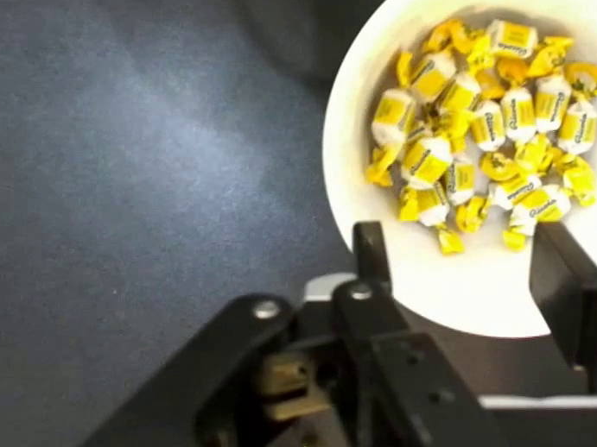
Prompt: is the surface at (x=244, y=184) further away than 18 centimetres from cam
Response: yes

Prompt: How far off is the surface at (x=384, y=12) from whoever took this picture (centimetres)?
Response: Estimated at 22.5 centimetres.

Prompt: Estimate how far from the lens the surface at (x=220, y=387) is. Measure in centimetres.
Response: I'd estimate 9.9 centimetres.

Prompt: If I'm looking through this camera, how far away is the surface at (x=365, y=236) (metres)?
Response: I'd say 0.154 metres.

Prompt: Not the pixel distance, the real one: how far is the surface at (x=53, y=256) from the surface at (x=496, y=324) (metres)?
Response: They're about 0.222 metres apart.

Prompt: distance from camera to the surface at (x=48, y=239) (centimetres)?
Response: Somewhere near 33.3 centimetres.

